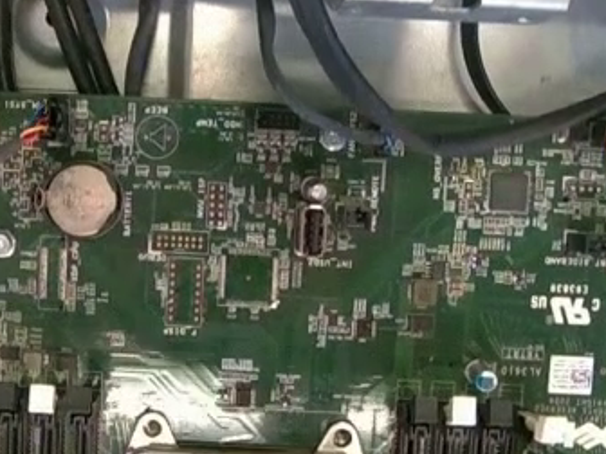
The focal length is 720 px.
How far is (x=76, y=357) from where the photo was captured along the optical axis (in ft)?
0.666

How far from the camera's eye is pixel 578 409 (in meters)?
0.221

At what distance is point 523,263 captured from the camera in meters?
0.217

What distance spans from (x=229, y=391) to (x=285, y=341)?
0.073 ft

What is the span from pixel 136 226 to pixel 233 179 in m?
0.031

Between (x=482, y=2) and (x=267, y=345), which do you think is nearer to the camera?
(x=482, y=2)

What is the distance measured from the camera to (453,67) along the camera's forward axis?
0.224 meters

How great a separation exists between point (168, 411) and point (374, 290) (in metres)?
0.070

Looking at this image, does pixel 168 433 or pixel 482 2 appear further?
pixel 168 433

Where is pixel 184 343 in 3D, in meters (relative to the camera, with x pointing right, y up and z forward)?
(-0.035, -0.034, 0.207)

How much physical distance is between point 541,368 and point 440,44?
101 mm

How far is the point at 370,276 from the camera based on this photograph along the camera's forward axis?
212 mm

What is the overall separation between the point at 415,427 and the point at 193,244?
0.083 metres

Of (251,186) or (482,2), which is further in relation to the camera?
(251,186)

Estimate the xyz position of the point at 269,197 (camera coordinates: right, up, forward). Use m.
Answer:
(-0.010, 0.009, 0.207)

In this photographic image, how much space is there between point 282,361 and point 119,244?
0.058 metres

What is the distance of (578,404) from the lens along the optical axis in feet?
0.726

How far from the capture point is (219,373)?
0.209 metres

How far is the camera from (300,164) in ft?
0.682

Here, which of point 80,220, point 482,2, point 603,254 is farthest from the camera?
point 603,254

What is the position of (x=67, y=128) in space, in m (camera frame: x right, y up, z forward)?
(-0.068, 0.028, 0.200)

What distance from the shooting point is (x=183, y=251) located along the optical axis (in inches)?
8.09

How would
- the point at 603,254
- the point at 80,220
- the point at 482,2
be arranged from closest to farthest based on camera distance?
the point at 482,2
the point at 80,220
the point at 603,254
